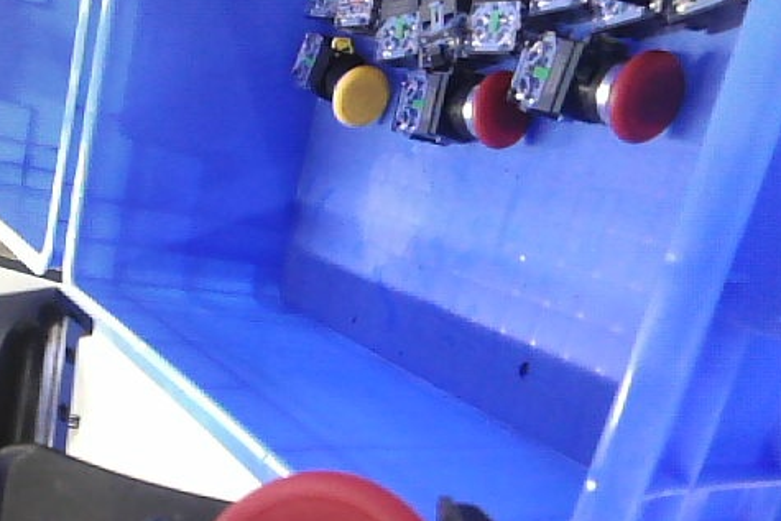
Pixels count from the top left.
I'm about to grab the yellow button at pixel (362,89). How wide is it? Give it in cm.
approx. 3.7 centimetres
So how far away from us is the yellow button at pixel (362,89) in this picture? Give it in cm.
approx. 51.3 centimetres
